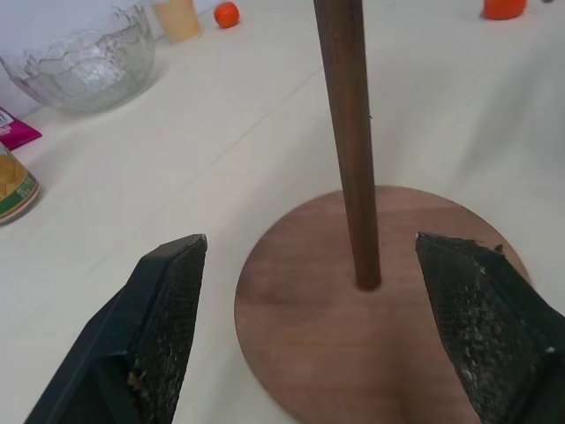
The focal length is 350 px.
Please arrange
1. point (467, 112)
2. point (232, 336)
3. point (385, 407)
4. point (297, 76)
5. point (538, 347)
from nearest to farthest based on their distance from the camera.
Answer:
point (538, 347), point (385, 407), point (232, 336), point (467, 112), point (297, 76)

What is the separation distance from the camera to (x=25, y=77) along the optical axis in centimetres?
39.5

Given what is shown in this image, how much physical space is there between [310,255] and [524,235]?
11.0 cm

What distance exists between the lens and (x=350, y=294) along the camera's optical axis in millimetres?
168

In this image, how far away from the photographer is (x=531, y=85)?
0.262 m

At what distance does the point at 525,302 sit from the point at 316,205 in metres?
0.157

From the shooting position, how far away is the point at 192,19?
548 mm

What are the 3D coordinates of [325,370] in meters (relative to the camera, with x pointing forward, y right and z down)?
(0.147, 0.018, 0.066)

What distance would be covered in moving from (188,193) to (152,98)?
22.7cm

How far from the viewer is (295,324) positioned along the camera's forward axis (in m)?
0.165

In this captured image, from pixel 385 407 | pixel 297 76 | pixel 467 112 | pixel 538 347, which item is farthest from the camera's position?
pixel 297 76

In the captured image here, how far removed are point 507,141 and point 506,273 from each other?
0.646ft

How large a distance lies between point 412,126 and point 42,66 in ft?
1.300

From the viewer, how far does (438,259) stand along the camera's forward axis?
0.088m

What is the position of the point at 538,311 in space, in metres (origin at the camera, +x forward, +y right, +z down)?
(0.061, 0.046, 0.017)

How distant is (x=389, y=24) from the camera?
40.9cm

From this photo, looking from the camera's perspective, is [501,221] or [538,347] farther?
[501,221]

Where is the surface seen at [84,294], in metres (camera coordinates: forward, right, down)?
(0.233, -0.132, 0.054)

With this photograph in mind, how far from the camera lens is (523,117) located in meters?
0.239

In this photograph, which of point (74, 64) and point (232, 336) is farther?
point (74, 64)

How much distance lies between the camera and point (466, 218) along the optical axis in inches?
7.13

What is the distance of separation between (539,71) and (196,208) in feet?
0.944

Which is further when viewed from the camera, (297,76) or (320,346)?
(297,76)
